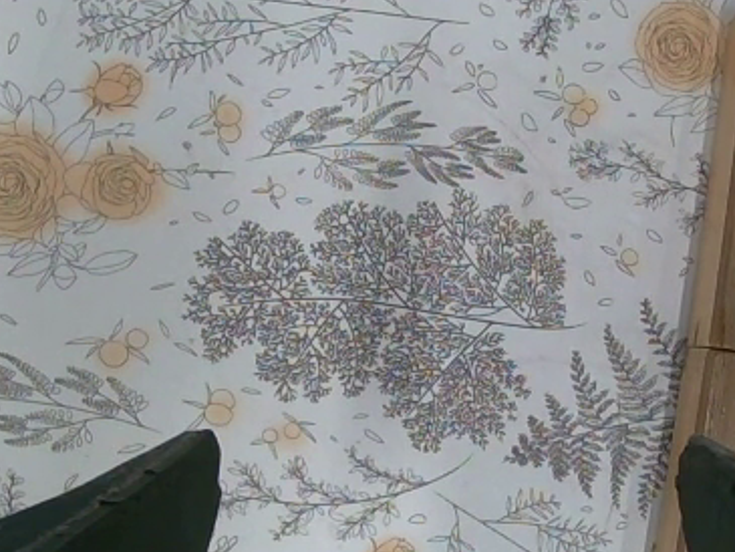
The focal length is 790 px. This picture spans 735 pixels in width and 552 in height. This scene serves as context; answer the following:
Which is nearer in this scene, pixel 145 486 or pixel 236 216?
pixel 145 486

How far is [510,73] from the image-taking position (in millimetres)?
331

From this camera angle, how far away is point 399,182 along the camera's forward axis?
328 mm

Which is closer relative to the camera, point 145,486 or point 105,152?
point 145,486

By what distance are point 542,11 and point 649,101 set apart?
59 millimetres

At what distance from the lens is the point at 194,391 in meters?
0.323

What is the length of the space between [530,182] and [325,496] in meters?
0.155

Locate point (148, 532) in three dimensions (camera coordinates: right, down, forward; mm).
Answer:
(-32, 37, 115)

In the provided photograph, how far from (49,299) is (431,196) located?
15.8 centimetres

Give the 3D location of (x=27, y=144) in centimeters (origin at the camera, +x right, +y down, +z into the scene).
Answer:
(-13.4, -5.1, 33.1)

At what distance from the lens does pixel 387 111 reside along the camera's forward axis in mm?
330

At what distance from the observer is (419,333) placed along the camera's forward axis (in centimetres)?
32.3

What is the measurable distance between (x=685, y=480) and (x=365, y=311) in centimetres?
19.9

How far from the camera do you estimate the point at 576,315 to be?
323 mm

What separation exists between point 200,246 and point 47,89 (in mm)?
86

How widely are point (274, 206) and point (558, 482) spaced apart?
16.4cm

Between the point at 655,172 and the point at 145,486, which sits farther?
the point at 655,172

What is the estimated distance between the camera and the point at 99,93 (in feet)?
1.091

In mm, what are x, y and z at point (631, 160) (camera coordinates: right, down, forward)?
(112, -49, 327)

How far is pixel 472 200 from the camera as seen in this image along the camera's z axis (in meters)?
0.327

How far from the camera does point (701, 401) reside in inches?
11.67
